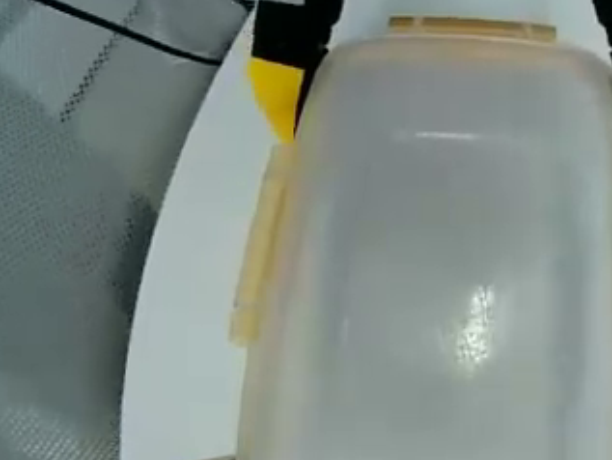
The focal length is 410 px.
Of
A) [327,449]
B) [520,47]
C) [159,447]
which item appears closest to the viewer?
[327,449]

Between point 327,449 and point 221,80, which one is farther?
point 221,80

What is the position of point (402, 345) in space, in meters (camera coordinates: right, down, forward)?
(0.023, 0.028, 0.096)

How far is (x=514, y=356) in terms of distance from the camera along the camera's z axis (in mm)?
85

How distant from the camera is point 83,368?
0.23 metres

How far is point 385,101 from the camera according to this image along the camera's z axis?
0.13m

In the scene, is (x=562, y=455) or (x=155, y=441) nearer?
(x=562, y=455)

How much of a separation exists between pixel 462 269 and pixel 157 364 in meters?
0.17

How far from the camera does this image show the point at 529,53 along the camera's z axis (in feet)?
0.39

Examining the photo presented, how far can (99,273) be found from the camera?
251 mm

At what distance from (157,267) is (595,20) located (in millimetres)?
317

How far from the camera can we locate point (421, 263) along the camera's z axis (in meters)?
0.10

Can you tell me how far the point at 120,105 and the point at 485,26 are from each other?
0.780ft

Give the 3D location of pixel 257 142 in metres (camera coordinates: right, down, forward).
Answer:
(-0.030, -0.051, 0.235)

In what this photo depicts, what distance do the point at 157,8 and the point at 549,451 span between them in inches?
12.95

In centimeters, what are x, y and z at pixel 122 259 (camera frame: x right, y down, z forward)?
(-12.8, 1.5, 26.1)

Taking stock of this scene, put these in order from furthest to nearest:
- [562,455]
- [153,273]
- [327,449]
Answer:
1. [153,273]
2. [327,449]
3. [562,455]

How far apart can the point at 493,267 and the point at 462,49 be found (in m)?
0.08

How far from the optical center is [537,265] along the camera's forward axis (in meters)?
0.09

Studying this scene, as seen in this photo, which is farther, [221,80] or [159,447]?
[221,80]

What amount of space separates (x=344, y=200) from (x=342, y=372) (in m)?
0.05

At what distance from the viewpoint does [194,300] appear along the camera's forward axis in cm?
20.8

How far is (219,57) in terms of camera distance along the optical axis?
29.7 cm
